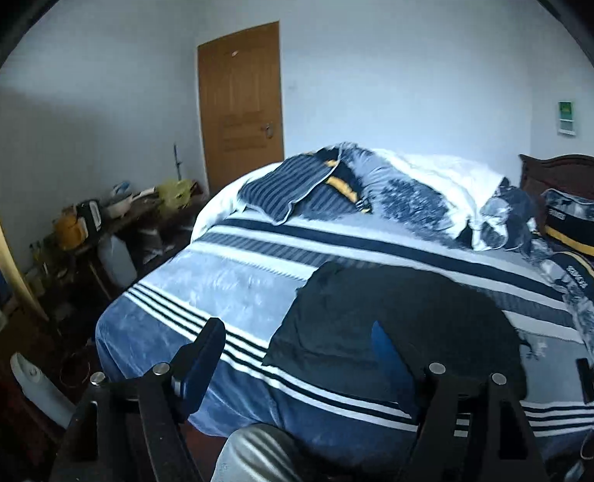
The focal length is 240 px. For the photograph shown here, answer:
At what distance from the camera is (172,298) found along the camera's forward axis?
58.3 cm

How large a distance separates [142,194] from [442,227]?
1759mm

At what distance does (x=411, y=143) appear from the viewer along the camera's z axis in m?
1.74

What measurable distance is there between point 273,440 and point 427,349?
0.32 meters

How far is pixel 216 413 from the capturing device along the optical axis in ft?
1.14

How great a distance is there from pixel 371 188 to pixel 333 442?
3.394 ft

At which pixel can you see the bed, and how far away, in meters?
[228,271], 0.707 meters

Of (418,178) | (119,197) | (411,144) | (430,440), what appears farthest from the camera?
(411,144)

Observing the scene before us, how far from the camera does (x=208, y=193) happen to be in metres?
2.67

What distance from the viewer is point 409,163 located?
1.06 meters

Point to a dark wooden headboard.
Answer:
(560, 167)

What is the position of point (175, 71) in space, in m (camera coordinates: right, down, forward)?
(-1.237, -1.787, 1.741)

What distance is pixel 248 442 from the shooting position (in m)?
0.25

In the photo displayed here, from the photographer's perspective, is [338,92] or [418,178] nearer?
[418,178]

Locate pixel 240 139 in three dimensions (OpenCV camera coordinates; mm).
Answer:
(-578, -1063, 2260)

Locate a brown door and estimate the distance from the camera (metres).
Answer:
(240,102), 2.072 metres

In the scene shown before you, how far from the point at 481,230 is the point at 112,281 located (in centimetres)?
203.4

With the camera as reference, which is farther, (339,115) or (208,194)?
(208,194)

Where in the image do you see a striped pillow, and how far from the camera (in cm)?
(294, 190), 106.4 cm

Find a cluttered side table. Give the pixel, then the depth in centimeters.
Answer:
[105,221], 116.1 centimeters

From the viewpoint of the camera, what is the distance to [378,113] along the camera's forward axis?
1.73 m

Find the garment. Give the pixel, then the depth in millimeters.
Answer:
(398,321), 401 millimeters

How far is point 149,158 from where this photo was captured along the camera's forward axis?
175.1 cm
